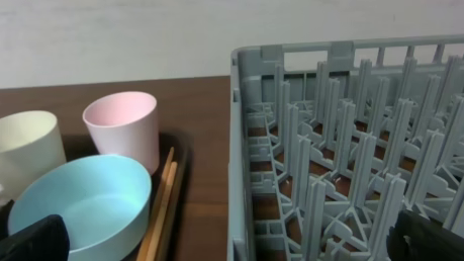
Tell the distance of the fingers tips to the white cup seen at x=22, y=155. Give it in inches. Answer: 10.8 in
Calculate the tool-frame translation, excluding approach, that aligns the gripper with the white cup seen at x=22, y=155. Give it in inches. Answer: left by 7.3 in, then down by 3.2 in
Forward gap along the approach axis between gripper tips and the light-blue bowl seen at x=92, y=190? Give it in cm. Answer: 20.3 cm
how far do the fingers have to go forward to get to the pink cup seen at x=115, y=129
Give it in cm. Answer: 21.3 cm
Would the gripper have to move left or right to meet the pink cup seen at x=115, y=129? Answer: left
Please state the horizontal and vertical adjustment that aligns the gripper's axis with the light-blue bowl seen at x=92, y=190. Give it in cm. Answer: left by 13.5 cm, then down by 13.2 cm
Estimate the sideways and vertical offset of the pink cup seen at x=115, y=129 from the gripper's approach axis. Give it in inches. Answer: left by 4.2 in, then down by 2.7 in
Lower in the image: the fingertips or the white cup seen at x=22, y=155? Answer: the fingertips
